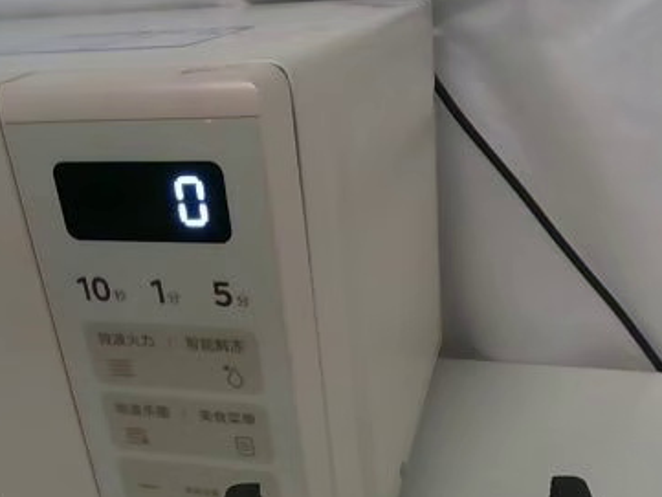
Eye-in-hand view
How much more distant than point (378, 268) is point (642, 347), in inches?
=> 7.2 inches.
Find the distance between point (536, 446) and the camera. (in inches)
=> 16.9 inches.
Depth-wise, point (468, 272) or point (101, 94): which comes first?
=> Point (101, 94).
Tell me the distance from the viewpoint to point (268, 336). (in inches)
=> 8.4 inches.
